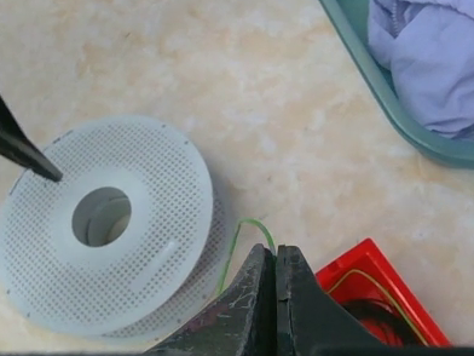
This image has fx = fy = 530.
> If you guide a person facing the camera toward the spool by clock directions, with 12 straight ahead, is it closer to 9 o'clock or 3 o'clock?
3 o'clock
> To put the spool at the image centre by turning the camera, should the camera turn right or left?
left
